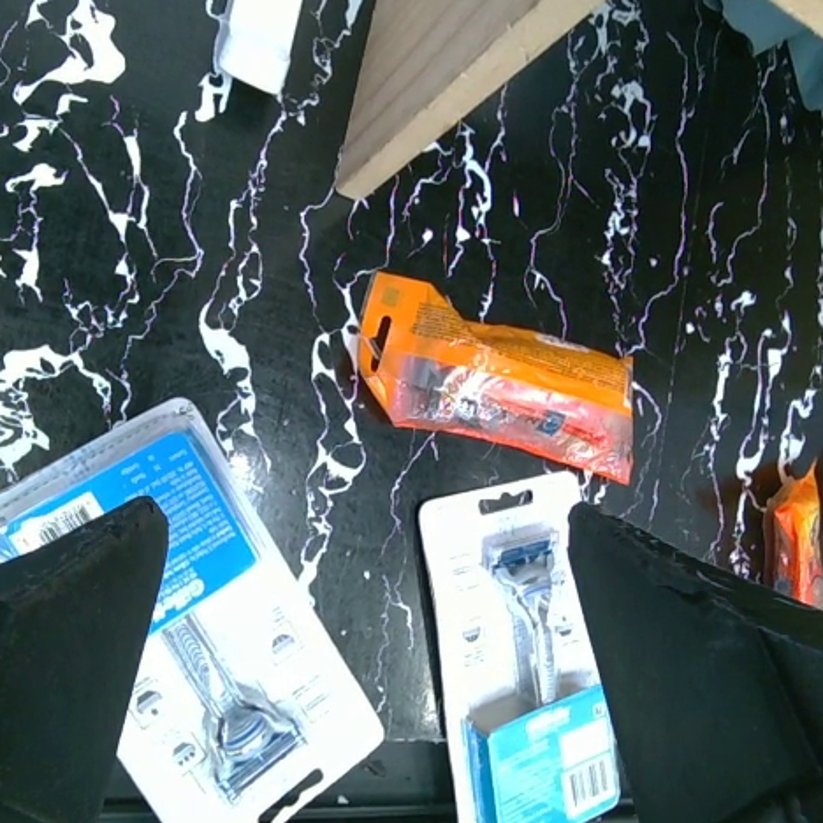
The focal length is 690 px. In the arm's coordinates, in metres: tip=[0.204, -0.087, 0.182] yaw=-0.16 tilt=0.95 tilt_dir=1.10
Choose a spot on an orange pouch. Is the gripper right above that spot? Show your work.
Orange pouch: at (521, 387)
Spot straight below the gripper: (223, 477)
Error right in the picture ≈ 0.144 m
Error up in the picture ≈ 0.044 m
Picture right, in the arm's axes = (cos(yaw), sin(yaw)) = (cos(-0.16), sin(-0.16)) = (0.987, -0.159)
Picture up, in the arm's axes = (-sin(yaw), cos(yaw)) = (0.159, 0.987)
Move = error right × picture right + error up × picture up = 0.144 × (0.987, -0.159) + 0.044 × (0.159, 0.987) = (0.149, 0.021) m
Goal = tip + move = (0.204, -0.087) + (0.149, 0.021) = (0.353, -0.066) m
Length of the move = √(0.149² + 0.021²) = 0.150 m
Lined up (within 0.02 m)? 0.150 ≥ 0.02, so no
